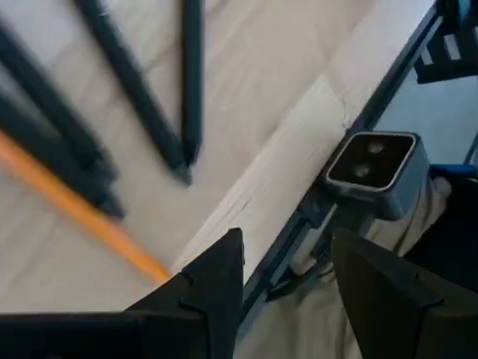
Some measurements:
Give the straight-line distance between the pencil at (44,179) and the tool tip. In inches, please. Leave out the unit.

3.6

